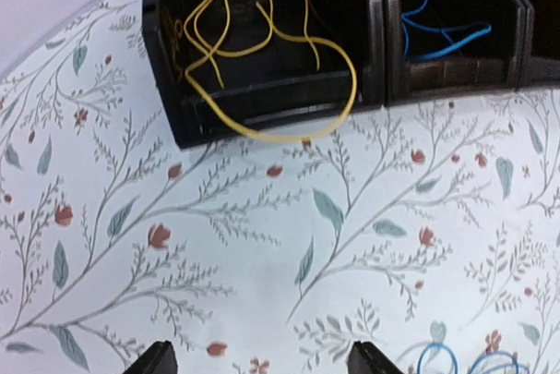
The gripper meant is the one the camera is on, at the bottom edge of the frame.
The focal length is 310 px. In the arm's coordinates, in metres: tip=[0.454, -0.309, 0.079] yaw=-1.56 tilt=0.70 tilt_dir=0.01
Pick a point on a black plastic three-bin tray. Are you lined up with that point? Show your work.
Black plastic three-bin tray: pixel (276, 87)
Where the gripper would land if it went straight down: (263, 324)
Error right in the picture ≈ 0.006 m
Error up in the picture ≈ 0.121 m
Picture right, in the arm's axes = (cos(yaw), sin(yaw)) = (cos(-1.56), sin(-1.56)) = (0.011, -1.000)
Picture up, in the arm's axes = (-sin(yaw), cos(yaw)) = (1.000, 0.011)
Move = error right × picture right + error up × picture up = 0.006 × (0.011, -1.000) + 0.121 × (1.000, 0.011) = (0.121, -0.005) m
Goal = tip + move = (0.454, -0.309) + (0.121, -0.005) = (0.575, -0.314) m
Length of the move = √(0.121² + (-0.005)²) = 0.121 m
Lined up (within 0.02 m)? 0.121 ≥ 0.02, so no
